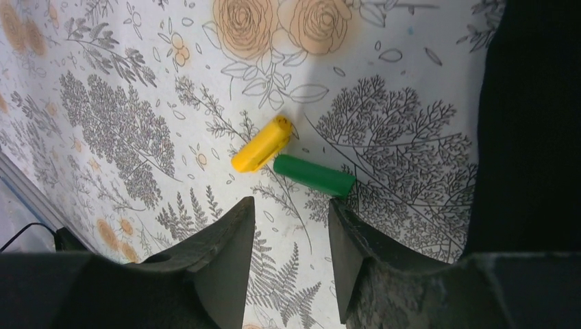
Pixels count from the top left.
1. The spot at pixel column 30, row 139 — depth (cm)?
Its depth is about 35.5 cm.
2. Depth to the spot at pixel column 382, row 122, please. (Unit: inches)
Looks like 4.9 in.
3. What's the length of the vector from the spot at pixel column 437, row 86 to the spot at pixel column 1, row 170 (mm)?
633 mm or so.
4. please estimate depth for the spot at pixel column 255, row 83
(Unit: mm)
Its depth is about 152 mm.
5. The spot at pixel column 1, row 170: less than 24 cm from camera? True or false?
false
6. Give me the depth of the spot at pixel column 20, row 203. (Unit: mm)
Close to 472 mm.
